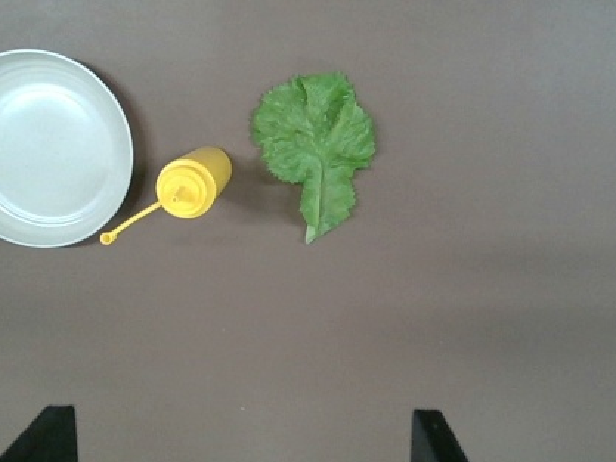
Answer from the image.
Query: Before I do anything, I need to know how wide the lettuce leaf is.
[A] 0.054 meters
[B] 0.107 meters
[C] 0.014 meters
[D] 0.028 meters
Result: B
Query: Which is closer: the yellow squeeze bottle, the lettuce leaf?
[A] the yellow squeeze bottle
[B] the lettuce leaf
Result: A
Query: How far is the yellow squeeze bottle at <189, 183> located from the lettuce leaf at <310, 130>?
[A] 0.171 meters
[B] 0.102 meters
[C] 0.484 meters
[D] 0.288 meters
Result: A
